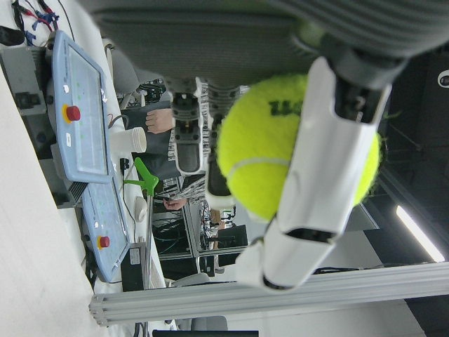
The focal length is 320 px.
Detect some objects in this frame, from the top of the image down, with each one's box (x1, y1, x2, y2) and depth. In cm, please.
- white paper cup: [109, 127, 147, 153]; 96.7 cm
- green plastic object: [123, 157, 159, 197]; 116.8 cm

